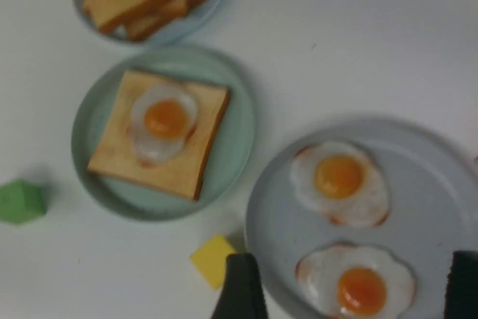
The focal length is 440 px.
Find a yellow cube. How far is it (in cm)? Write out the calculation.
Location: (209, 257)
Edges: (201, 274), (233, 248)
Size in the image = √((233 - 201)² + (274 - 248)²) = 41 px
True size ≈ 3.5 cm
Distance from the camera = focal length × true size / size in the image = 440 × 3.5 / 41 = 37.6 cm
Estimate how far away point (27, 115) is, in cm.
50.2
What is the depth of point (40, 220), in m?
0.462
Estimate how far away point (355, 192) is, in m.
0.377
